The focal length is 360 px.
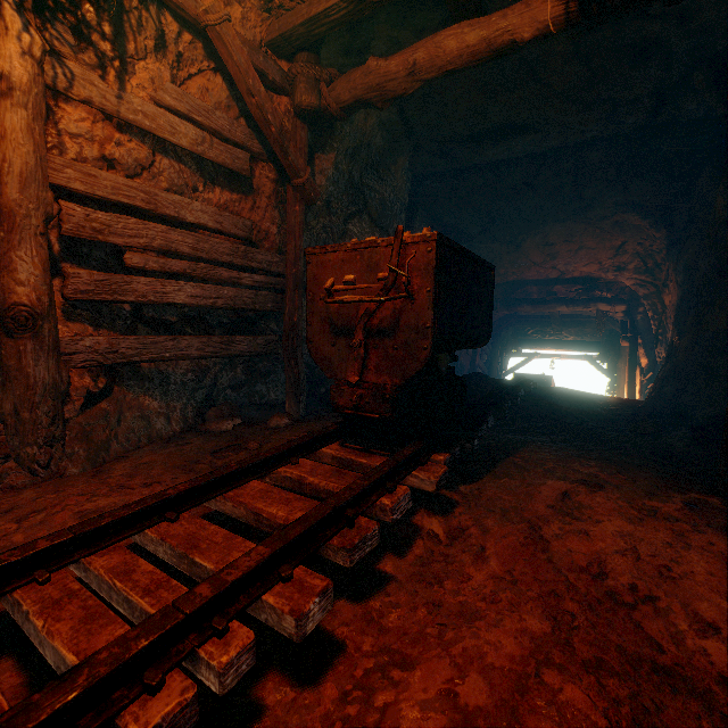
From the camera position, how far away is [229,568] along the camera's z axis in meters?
1.22

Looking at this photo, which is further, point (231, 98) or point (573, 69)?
point (573, 69)

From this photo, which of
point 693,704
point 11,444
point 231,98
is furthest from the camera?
point 231,98

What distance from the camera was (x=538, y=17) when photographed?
303cm

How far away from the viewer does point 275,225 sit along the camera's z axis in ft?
15.6

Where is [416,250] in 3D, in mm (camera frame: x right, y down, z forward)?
(320, -685, 2203)

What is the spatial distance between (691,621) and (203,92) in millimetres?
5327

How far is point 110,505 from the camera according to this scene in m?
2.21

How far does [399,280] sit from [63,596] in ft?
6.82

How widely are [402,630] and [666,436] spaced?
12.9 feet

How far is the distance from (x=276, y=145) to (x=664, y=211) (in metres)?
7.49

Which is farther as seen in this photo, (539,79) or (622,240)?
(622,240)

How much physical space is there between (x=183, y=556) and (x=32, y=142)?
271 centimetres

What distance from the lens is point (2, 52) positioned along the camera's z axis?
85.4 inches

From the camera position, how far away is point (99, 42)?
2.81 meters

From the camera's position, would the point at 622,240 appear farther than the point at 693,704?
Yes

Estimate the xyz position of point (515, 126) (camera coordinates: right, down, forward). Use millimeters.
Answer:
(2550, -3983, 6113)

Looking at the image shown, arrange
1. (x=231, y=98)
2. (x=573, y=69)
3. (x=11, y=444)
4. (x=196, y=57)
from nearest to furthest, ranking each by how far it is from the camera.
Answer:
(x=11, y=444) < (x=196, y=57) < (x=231, y=98) < (x=573, y=69)

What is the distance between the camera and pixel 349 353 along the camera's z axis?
2529 millimetres

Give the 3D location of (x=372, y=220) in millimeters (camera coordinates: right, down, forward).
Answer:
(159, -2682, 6785)

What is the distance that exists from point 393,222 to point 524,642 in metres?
7.10

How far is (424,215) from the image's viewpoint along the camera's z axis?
29.5 feet

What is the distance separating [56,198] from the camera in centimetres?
285
